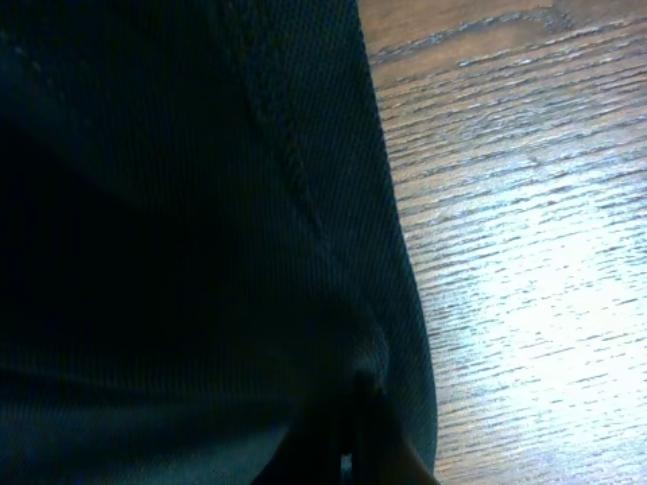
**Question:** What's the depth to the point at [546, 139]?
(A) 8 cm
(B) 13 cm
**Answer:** A

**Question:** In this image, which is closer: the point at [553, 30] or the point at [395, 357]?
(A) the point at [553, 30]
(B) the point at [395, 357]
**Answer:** A

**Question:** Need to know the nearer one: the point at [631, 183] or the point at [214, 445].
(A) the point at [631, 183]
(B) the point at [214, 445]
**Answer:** A

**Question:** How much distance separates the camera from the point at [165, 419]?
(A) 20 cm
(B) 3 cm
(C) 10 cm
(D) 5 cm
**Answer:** C

